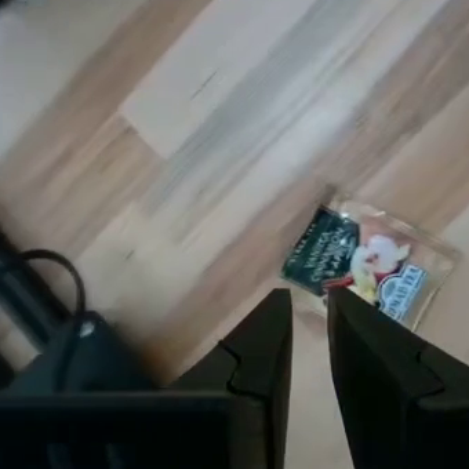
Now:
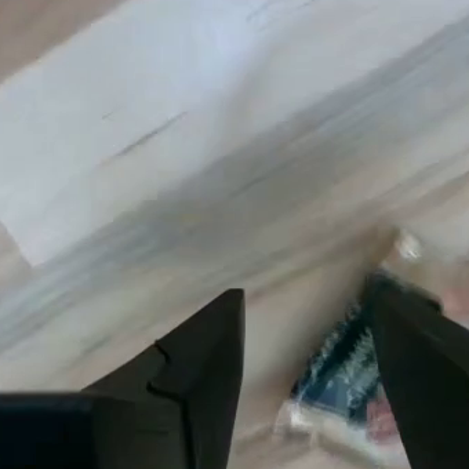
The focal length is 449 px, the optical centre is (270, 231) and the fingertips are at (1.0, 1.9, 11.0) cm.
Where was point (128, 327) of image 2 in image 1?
[215, 177]
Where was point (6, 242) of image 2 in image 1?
[151, 152]
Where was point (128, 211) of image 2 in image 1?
[205, 119]
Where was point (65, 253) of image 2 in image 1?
[179, 148]
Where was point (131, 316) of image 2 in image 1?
[215, 170]
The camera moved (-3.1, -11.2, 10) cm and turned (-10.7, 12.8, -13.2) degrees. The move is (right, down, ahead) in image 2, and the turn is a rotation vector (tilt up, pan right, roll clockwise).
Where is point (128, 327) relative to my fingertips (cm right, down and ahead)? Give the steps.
Match in image 1: (215, 177)
Lens distortion: small
Without the rotation = (215, 177) rotated by (10.7, -12.8, 13.2) degrees = (130, 59)
Parallax in y = 59 − 327 = -268 px
Pixels from centre = 59 − 231 = -172 px
Depth = (focal length × move down − pixels from centre × move ahead) ÷ parallax = (449 × (-11.2) − (-172) × 10) ÷ (-268) = (-5028.8 − (-1720)) ÷ (-268) = -3308.8 ÷ (-268) = 12.3 cm
Right of the camera = (x − centre x) × depth ÷ focal length = (128 − 270) × 12.3 ÷ 449 = -3.9 cm
Down from the camera = (y − centre y) × depth ÷ focal length = (327 − 231) × 12.3 ÷ 449 = 2.6 cm
From the fingertips = (right, down, depth) − fingertips = (-3.9, 2.6, 12.3) − (1.0, 1.9, 11.0) = (-4.9, 0.7, 1.3) cm
Is that point where the fingertips would close? maybe
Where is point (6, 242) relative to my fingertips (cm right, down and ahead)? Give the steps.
Match in image 1: (151, 152)
Lens distortion: small
Without the rotation = (151, 152) rotated by (10.7, -12.8, 13.2) degrees = (60, 8)
Parallax in y = 8 − 242 = -234 px
Pixels from centre = 8 − 231 = -223 px
Depth = (focal length × move down − pixels from centre × move ahead) ÷ parallax = (449 × (-11.2) − (-223) × 10) ÷ (-234) = (-5028.8 − (-2230)) ÷ (-234) = -2798.8 ÷ (-234) = 12.0 cm
Right of the camera = (x − centre x) × depth ÷ focal length = (6 − 270) × 12.0 ÷ 449 = -7.1 cm
Down from the camera = (y − centre y) × depth ÷ focal length = (242 − 231) × 12.0 ÷ 449 = 0.3 cm
From the fingertips = (right, down, depth) − fingertips = (-7.1, 0.3, 12.0) − (1.0, 1.9, 11.0) = (-8.1, -1.6, 1.0) cm
Is that point where the fingertips would close? no
